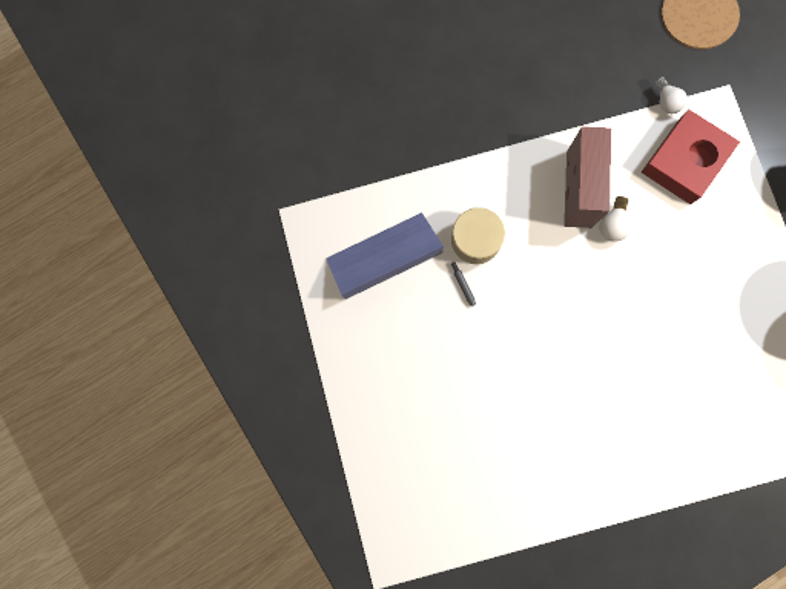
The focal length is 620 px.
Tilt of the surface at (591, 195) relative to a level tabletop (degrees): 0
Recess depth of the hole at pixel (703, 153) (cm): 1.8
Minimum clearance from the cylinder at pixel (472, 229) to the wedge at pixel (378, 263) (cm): 1.2
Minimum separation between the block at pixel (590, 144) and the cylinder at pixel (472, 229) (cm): 6.9
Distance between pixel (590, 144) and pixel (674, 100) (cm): 12.7
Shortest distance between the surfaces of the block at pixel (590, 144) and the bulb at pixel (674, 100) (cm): 8.6
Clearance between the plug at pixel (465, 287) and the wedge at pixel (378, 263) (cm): 1.5
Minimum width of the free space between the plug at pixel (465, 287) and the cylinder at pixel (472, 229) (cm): 0.7
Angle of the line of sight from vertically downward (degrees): 10
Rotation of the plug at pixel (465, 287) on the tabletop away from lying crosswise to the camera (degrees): 65
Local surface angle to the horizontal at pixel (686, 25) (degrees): 0
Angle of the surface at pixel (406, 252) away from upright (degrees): 59
